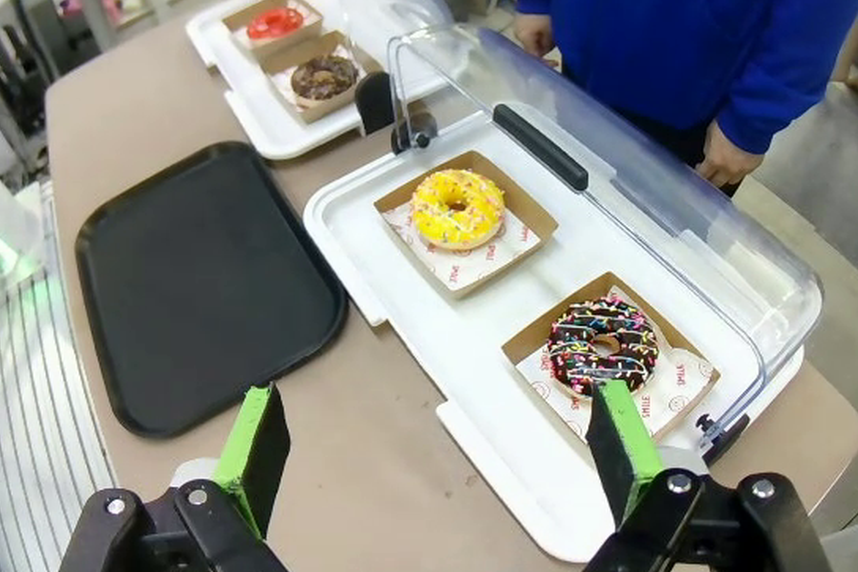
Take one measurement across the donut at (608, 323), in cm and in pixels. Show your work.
Actual size ≈ 9.2 cm
Opposite edges: (547, 354), (655, 336)
Size in pixels = √((655 - 547)² + (354 - 336)²) = 109 px
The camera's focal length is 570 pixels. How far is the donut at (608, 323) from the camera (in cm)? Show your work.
Distance = focal length · actual size / size in pixels = 570 · 9.2 / 109 = 48.1 cm
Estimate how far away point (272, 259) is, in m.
0.572
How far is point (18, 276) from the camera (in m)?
0.705
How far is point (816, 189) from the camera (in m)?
1.749
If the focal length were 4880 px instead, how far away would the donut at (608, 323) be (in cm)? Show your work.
Distance = focal length · actual size / size in pixels = 4880 · 9.2 / 109 = 411.9 cm
